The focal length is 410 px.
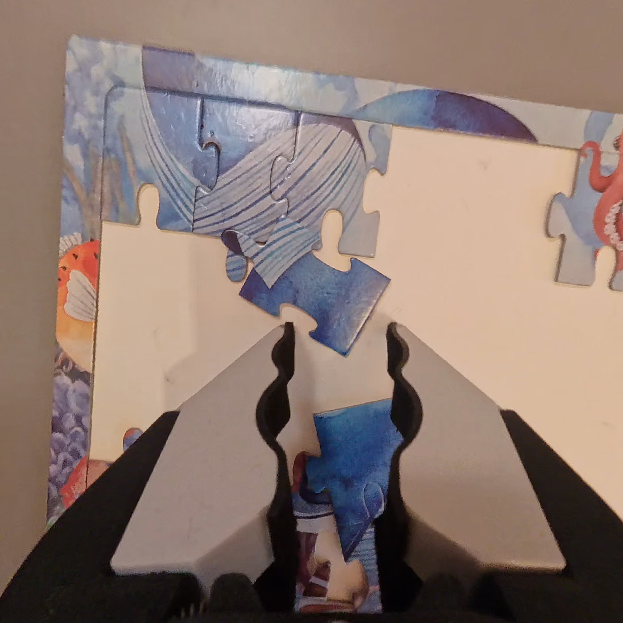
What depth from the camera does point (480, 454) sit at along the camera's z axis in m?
0.076

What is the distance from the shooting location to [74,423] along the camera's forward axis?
0.165m

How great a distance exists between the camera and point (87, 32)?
166 mm

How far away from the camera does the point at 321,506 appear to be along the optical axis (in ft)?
0.510

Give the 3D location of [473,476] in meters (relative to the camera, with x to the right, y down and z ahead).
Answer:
(0.031, 0.032, 0.071)

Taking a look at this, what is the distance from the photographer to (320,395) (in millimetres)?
157

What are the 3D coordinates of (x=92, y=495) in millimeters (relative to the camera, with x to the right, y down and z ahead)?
(-39, 34, 72)

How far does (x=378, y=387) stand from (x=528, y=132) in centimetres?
10.8

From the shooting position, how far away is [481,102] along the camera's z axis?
0.154 meters

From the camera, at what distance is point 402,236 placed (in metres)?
0.155

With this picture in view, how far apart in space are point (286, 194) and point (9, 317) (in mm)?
117

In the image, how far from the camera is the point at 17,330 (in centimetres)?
16.7

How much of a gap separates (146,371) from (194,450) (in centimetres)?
9.2

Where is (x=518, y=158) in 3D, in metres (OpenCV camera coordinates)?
(0.076, -0.053, 0.152)

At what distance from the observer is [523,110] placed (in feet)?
0.499
